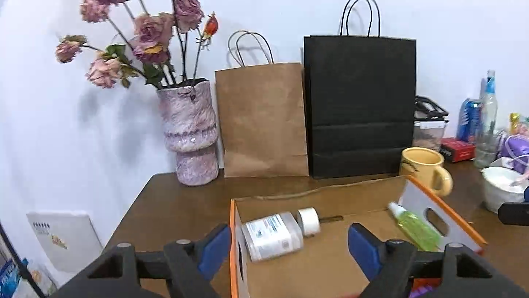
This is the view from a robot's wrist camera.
To find the black bag at pixel (359, 81) in a copy of this photo flipped top-to-bottom, should you look on the left or right?
[A] right
[B] left
Answer:
[A] right
Which side of the photo, bottom or top, should a crop start from so that the white tape roll at pixel (307, 217) disappears before the yellow mug at pixel (428, 167)?
[A] bottom
[B] top
Answer:
[A] bottom
Would a gripper starting at the left edge of the image have more or less risk of hitting the black bag at pixel (359, 81) than one at the right edge?
[A] more
[B] less
Answer:
[B] less
Should a centred tool travel away from or towards the right side of the frame to grab the red cardboard box at pixel (455, 151)?
[A] towards
[B] away from
Answer:
[A] towards
